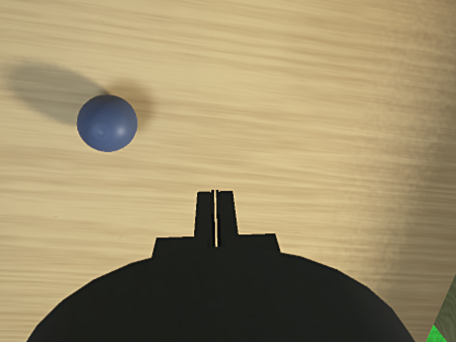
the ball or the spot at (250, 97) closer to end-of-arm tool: the ball
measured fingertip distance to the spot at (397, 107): 9 in
